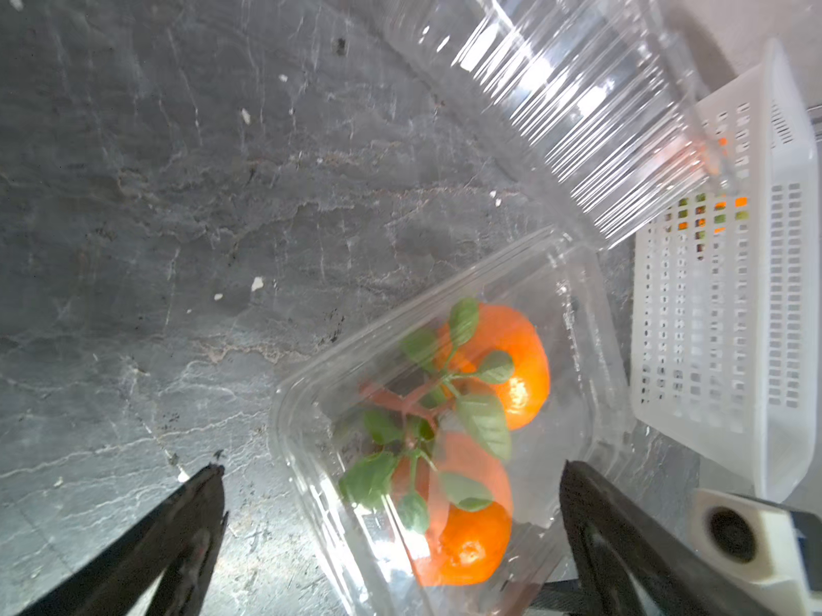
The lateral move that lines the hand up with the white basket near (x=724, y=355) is 10.4 inches to the right.
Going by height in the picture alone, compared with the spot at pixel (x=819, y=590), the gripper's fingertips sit higher.
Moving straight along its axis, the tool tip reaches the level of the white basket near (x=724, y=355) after 6.4 inches.
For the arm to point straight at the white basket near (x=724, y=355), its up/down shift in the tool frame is 3.1 inches down.
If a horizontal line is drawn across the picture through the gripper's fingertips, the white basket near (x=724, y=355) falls above it.
